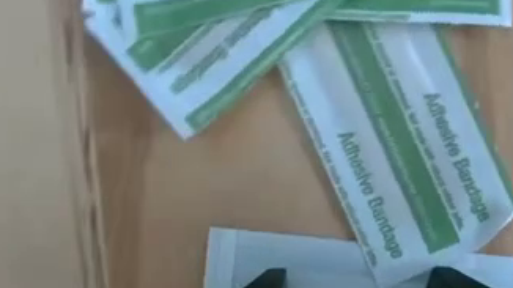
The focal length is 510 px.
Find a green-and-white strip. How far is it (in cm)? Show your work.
Location: (420, 178)
Edge pixels: (347, 22), (456, 258)
Span in the image = √((456 - 347)² + (258 - 22)²) = 260 px
True span ≈ 5.3 cm
Distance from the camera = focal length · true span / span in the image = 510 · 5.3 / 260 = 10.4 cm
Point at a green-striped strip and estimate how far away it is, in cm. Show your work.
Location: (353, 35)
Edge pixels: (349, 24), (445, 247)
Span in the image = √((445 - 349)² + (247 - 24)²) = 243 px
True span ≈ 5.0 cm
Distance from the camera = focal length · true span / span in the image = 510 · 5.0 / 243 = 10.5 cm
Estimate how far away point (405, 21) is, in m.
0.101
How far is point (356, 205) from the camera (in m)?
0.107
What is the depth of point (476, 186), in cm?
10.5
